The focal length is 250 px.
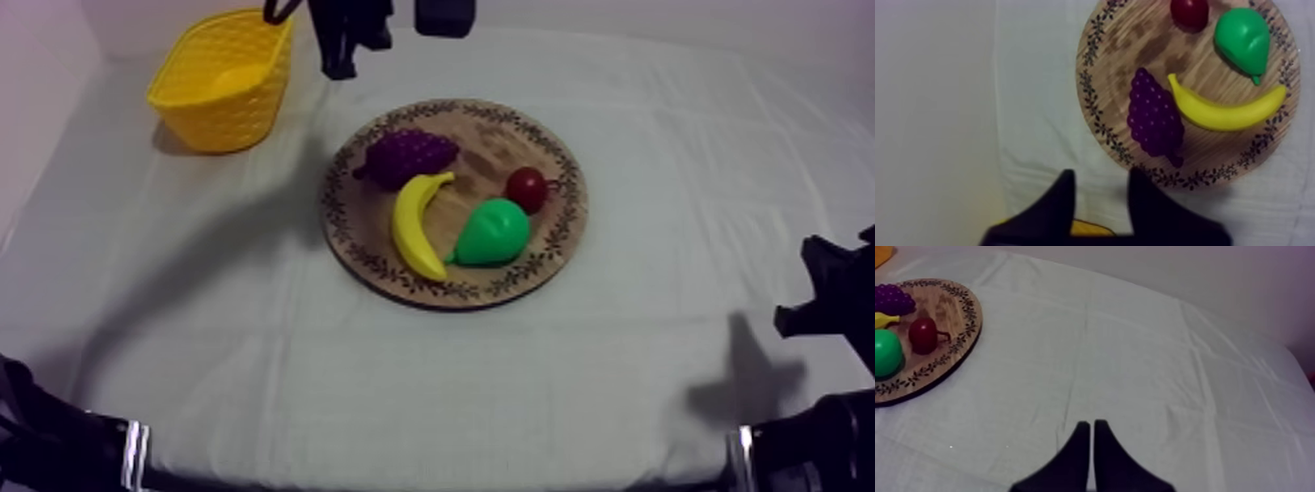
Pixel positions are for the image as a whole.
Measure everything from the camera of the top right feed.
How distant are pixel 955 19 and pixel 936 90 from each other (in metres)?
0.143

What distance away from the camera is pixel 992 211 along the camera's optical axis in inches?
20.68

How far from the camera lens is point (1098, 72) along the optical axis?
380 mm

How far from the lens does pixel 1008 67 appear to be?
0.482 metres

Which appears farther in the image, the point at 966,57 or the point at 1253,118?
the point at 966,57

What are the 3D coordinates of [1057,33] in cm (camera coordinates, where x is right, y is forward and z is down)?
(-6.5, 41.4, -15.9)

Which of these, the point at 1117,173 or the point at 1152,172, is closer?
the point at 1152,172

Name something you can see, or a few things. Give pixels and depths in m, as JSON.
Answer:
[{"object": "grapes", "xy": [1156, 121], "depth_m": 0.305}]

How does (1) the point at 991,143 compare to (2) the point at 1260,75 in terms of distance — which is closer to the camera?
(2) the point at 1260,75

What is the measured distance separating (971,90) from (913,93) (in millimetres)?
126

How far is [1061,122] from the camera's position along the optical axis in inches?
17.22

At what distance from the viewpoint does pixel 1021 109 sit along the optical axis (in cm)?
48.0

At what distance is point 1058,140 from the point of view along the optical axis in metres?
0.448

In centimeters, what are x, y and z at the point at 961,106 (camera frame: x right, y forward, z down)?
(-26.2, 44.6, -3.5)

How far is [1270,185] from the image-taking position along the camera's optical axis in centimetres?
28.6

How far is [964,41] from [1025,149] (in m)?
0.250

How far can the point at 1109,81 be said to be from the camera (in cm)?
37.7

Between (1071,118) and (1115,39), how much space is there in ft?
0.498
